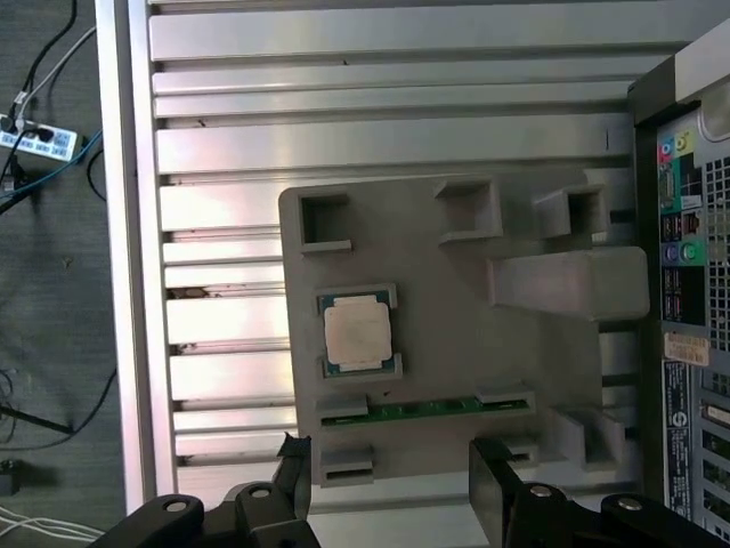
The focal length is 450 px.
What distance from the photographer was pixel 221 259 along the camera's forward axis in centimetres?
31.9

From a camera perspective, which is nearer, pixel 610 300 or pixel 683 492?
pixel 610 300

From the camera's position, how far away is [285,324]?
1.044 feet

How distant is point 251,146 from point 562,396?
0.283 meters

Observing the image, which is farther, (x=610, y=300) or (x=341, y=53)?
(x=341, y=53)

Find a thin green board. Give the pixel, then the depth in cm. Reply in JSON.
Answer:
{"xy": [428, 409], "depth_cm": 30.7}

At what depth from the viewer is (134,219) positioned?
0.319m

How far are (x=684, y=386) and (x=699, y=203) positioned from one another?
0.416 feet

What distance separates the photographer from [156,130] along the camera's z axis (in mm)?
318

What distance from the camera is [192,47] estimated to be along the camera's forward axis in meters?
0.315

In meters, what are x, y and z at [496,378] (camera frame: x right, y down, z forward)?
(0.094, 0.069, 0.318)

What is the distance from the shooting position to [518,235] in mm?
316

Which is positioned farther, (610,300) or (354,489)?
(354,489)

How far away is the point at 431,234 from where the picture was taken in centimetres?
31.4

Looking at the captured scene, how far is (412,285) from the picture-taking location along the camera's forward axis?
315 millimetres

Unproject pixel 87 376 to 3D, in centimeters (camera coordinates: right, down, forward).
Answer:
(-70.2, 24.3, 114.0)

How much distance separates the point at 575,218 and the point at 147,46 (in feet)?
1.044

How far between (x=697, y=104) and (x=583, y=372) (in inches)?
7.25
